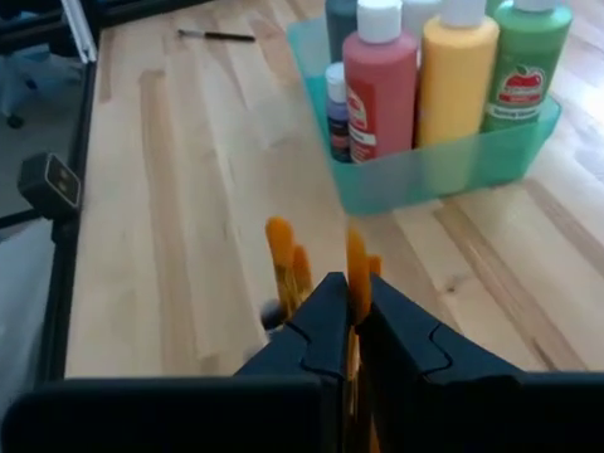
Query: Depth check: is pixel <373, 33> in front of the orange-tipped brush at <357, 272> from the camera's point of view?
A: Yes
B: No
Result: B
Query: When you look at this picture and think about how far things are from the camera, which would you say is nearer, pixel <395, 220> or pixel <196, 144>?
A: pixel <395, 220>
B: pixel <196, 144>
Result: A
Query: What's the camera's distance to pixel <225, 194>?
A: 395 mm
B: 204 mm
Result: A
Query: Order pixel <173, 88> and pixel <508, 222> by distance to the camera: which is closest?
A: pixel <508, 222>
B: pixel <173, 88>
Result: A
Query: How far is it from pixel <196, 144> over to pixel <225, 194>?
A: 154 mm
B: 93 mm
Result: B
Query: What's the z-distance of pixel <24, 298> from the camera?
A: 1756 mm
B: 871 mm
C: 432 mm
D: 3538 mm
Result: C
